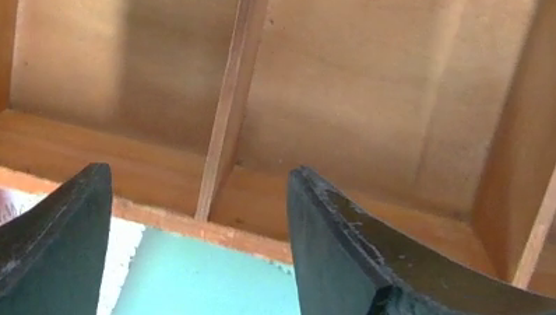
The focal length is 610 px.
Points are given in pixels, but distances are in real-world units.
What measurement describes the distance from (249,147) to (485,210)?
78 millimetres

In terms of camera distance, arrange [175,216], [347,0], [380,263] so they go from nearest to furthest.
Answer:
[380,263] → [175,216] → [347,0]

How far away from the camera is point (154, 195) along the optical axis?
0.17 m

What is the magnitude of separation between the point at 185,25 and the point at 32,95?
0.06 metres

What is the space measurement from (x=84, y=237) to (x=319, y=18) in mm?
113

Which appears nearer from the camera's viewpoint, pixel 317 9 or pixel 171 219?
pixel 171 219

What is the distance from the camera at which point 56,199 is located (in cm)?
11.3

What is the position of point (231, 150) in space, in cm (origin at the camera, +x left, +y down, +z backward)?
(1.5, -0.2, -18.6)

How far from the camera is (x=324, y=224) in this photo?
0.11m

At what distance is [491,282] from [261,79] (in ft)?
0.42

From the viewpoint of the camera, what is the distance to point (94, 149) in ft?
0.66

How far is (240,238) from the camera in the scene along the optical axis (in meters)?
0.17

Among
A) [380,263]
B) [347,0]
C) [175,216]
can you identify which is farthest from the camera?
[347,0]

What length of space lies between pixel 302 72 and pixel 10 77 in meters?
0.10

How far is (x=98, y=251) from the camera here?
128 millimetres

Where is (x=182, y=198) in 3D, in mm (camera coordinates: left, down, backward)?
(29, 12, -178)

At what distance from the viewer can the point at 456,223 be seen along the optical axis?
0.21 meters

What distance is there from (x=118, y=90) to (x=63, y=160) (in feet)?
0.11

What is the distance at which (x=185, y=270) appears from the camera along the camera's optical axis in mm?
202

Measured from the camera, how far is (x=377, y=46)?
197mm

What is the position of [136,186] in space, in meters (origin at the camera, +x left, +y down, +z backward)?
(0.043, 0.009, -0.178)

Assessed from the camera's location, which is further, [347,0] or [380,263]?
[347,0]
